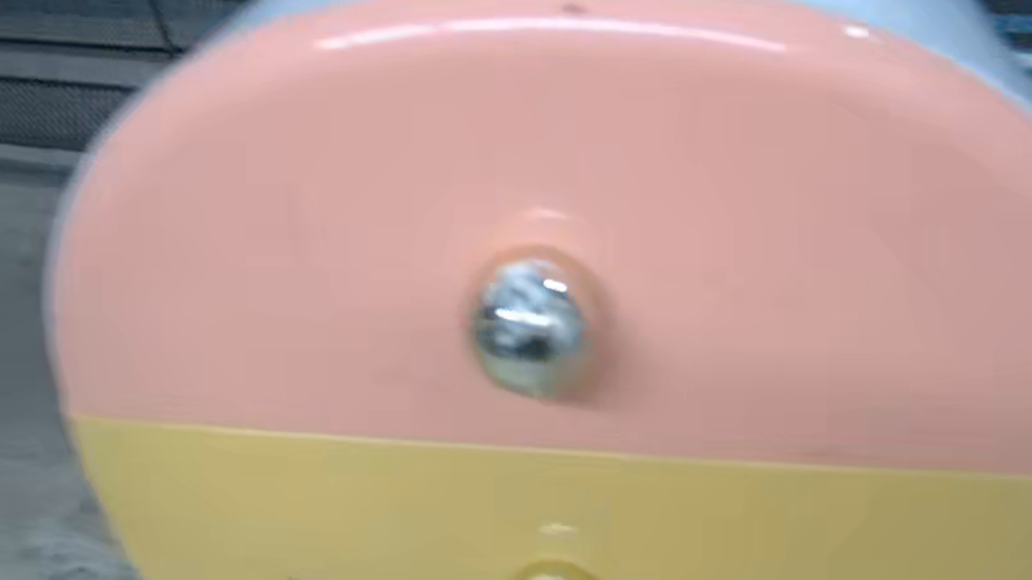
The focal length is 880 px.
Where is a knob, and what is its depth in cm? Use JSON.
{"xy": [531, 325], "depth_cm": 12.6}
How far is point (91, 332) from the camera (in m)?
0.16
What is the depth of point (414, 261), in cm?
13.4
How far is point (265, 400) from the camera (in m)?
0.15
